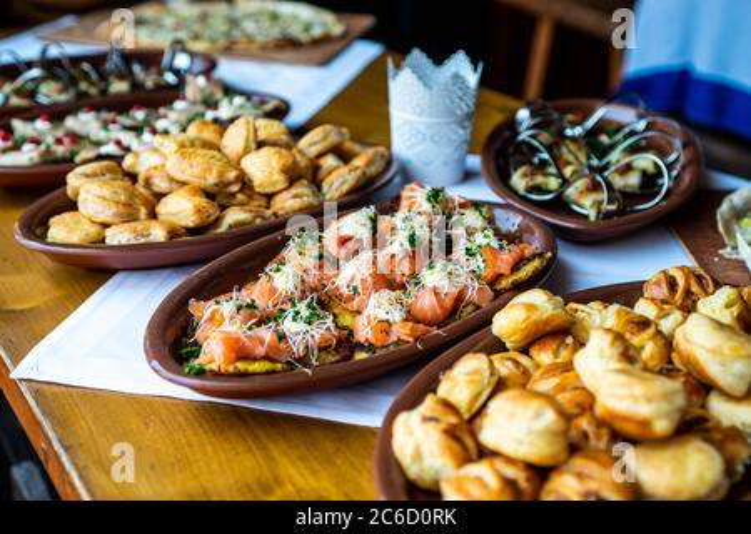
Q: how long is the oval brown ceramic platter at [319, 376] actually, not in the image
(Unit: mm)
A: About 319 mm.
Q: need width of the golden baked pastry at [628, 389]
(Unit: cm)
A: About 4.3 cm.
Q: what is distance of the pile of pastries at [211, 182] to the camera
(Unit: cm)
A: About 105.9 cm.
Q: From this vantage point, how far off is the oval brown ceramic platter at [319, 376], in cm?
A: About 84.1 cm.
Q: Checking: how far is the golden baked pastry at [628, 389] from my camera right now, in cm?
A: About 73.4 cm.
